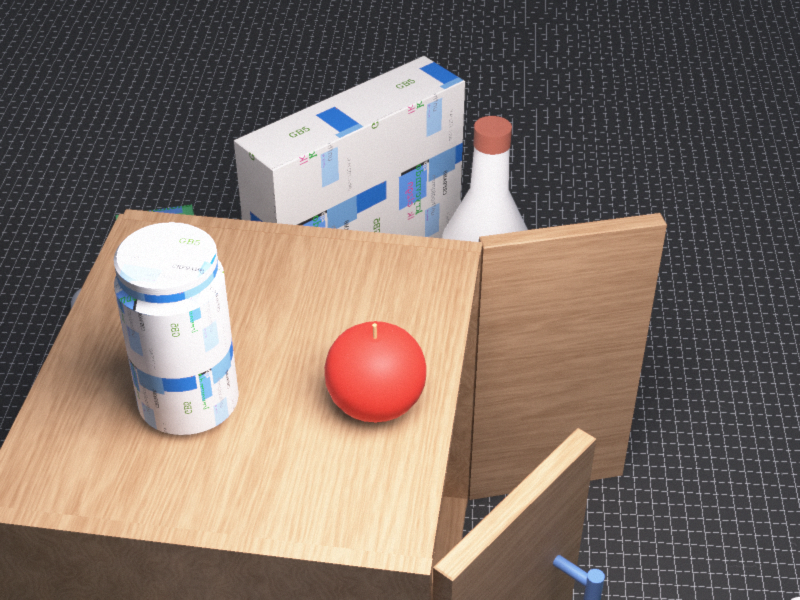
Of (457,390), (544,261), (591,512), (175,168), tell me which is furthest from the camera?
(175,168)

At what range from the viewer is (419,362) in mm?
773

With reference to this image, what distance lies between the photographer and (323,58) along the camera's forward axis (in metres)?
1.67

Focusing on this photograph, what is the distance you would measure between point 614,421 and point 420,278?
277mm

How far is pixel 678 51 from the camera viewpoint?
1.68m

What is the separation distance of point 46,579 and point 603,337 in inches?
18.42

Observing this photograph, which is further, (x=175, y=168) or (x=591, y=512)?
(x=175, y=168)

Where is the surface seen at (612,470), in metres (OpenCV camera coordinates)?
(0.188, 0.151, 1.128)

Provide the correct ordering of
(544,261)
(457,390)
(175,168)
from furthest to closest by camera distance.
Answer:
1. (175,168)
2. (544,261)
3. (457,390)

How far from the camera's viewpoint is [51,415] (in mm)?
801

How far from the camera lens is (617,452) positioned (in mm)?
1112

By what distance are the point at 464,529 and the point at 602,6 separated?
933 mm

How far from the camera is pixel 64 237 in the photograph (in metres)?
1.39

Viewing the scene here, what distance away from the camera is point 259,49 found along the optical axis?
5.523ft

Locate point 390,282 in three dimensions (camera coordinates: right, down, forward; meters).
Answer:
(-0.007, -0.012, 0.895)

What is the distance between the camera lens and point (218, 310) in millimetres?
736

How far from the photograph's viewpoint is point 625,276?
3.188ft

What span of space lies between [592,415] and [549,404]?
0.148 ft

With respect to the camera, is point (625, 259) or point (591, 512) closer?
point (625, 259)

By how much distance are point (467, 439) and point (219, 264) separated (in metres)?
0.37

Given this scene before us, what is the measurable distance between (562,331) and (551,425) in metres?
0.11

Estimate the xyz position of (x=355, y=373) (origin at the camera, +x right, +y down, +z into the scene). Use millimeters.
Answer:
(-27, 44, 759)
